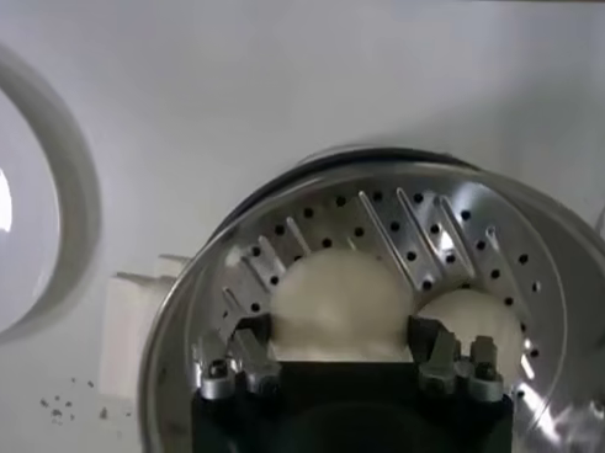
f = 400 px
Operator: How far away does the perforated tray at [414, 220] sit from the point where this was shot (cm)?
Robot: 27.5 centimeters.
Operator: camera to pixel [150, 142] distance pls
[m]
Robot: 0.408 meters.
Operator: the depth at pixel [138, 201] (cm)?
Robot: 42.3 centimeters.
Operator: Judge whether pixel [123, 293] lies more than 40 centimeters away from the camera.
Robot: No.
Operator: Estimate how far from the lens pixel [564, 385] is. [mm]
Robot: 290 millimeters.
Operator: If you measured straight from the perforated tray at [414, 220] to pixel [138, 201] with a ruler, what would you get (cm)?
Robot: 28.8 centimeters.
